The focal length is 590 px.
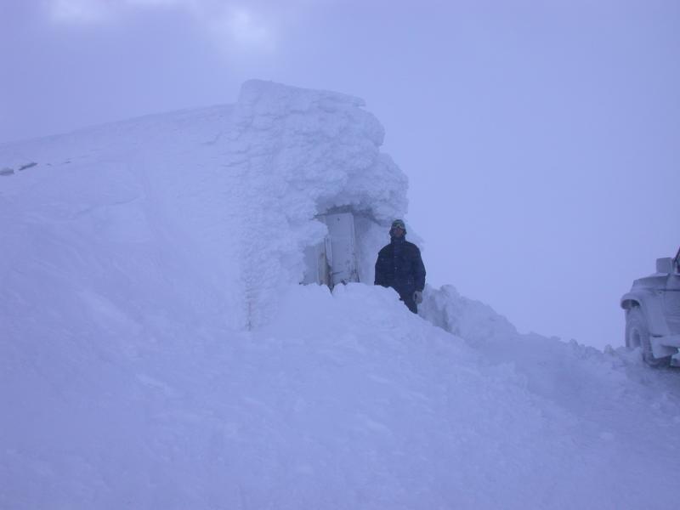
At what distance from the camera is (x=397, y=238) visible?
7.44m

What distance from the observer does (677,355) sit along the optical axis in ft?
29.4

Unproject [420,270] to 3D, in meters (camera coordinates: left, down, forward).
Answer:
(-0.99, 0.19, 7.36)

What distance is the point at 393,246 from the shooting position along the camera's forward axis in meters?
7.45

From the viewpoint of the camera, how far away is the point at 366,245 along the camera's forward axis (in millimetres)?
9016

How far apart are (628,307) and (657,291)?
1082 mm

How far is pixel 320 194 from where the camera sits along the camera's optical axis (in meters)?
7.18

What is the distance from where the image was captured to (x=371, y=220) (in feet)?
29.7

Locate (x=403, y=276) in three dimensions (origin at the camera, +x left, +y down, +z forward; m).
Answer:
(-0.78, 0.27, 7.35)

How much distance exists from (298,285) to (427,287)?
11.5 feet

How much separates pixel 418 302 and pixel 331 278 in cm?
135

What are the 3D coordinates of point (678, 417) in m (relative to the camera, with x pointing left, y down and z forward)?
(-3.36, 1.61, 5.89)

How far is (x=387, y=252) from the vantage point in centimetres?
745

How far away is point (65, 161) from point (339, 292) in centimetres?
456

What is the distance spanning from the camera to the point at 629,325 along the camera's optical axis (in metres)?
9.00

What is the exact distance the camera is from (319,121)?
7047 mm
